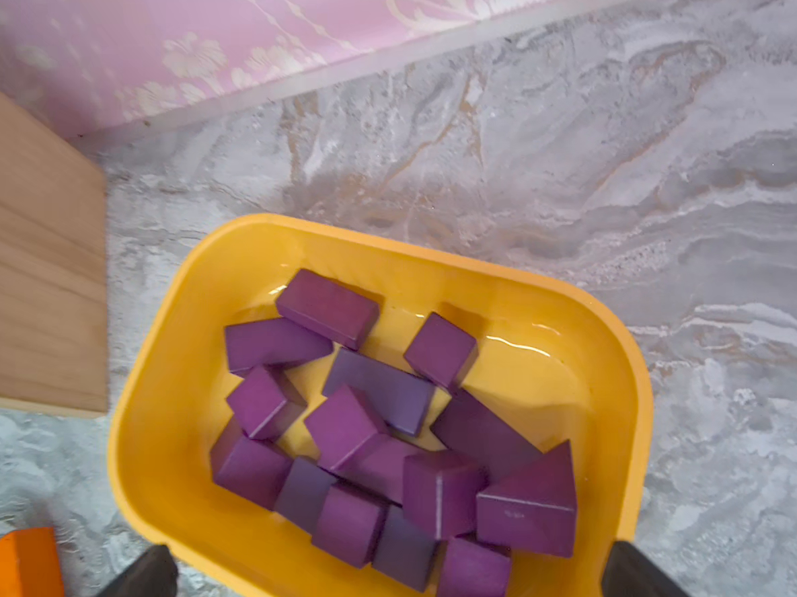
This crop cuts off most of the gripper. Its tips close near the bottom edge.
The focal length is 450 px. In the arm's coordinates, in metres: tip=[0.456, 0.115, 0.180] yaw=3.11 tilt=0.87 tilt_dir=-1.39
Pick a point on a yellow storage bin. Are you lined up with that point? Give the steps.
Yellow storage bin: pixel (558, 374)
Where the gripper would land, going straight down: (450, 536)
Error right in the image ≈ 0.060 m
Error up in the image ≈ 0.075 m
Image right, in the arm's axes = (cos(yaw), sin(yaw)) = (cos(3.11), sin(3.11)) = (-1.000, 0.032)
Image up, in the arm's axes = (-sin(yaw), cos(yaw)) = (-0.032, -1.000)
Move = error right × image right + error up × image up = 0.060 × (-1.000, 0.032) + 0.075 × (-0.032, -1.000) = (-0.062, -0.073) m
New position = tip + move = (0.456, 0.115) + (-0.062, -0.073) = (0.394, 0.042) m
Distance to move = √((-0.062)² + (-0.073)²) = 0.096 m
Lined up (within 0.02 m)? 0.096 ≥ 0.02, so no
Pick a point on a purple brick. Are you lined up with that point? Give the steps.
Purple brick: pixel (321, 304)
Where the gripper would land, going straight down: (450, 536)
Error right in the image ≈ -0.075 m
Error up in the image ≈ 0.120 m
Image right, in the arm's axes = (cos(yaw), sin(yaw)) = (cos(3.11), sin(3.11)) = (-1.000, 0.032)
Image up, in the arm's axes = (-sin(yaw), cos(yaw)) = (-0.032, -1.000)
Move = error right × image right + error up × image up = -0.075 × (-1.000, 0.032) + 0.120 × (-0.032, -1.000) = (0.071, -0.122) m
New position = tip + move = (0.456, 0.115) + (0.071, -0.122) = (0.527, -0.007) m
Distance to move = √(0.071² + (-0.122)²) = 0.141 m
Lined up (within 0.02 m)? 0.141 ≥ 0.02, so no
